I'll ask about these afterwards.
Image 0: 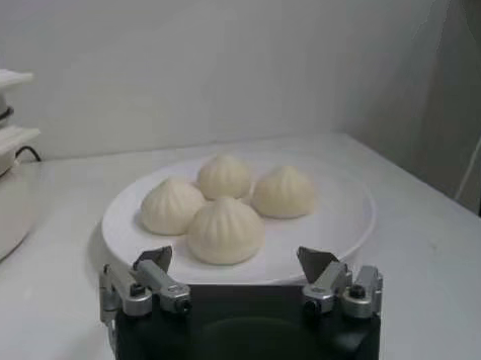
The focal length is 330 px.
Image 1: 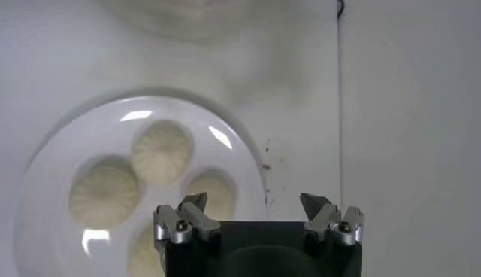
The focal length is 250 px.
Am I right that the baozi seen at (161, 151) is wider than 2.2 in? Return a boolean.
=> true
